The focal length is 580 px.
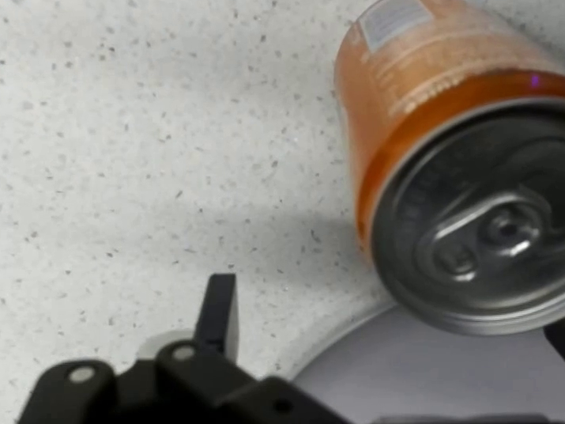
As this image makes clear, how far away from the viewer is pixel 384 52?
5.70 inches

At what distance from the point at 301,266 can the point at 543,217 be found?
0.463 ft

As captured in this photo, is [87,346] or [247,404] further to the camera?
[87,346]

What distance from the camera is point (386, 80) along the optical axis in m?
0.131

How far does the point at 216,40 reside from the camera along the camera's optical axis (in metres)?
0.198

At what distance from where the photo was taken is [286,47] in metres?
0.198

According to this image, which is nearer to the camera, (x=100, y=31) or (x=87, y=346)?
(x=100, y=31)

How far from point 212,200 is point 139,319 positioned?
0.073 meters

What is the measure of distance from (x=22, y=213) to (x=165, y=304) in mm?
70

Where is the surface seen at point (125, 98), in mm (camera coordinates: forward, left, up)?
(208, 56, 41)

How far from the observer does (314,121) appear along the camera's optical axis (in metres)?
0.211

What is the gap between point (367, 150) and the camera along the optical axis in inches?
4.69

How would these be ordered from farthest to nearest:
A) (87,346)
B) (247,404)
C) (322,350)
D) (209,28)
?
1. (87,346)
2. (322,350)
3. (209,28)
4. (247,404)

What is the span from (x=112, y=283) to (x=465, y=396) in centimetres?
17.5

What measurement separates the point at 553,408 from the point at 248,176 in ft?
0.625

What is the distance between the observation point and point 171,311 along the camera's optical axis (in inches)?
10.16

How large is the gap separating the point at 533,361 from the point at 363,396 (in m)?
0.081

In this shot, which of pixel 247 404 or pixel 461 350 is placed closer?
pixel 247 404

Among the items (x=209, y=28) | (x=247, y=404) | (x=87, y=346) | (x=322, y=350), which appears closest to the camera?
(x=247, y=404)

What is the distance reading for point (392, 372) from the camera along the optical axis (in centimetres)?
27.1

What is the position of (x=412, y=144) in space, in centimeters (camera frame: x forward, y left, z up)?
(10.5, -2.3, 1.2)

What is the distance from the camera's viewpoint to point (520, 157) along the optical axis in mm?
106

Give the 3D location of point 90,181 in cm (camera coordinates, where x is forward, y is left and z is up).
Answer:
(22.6, 7.5, 1.2)
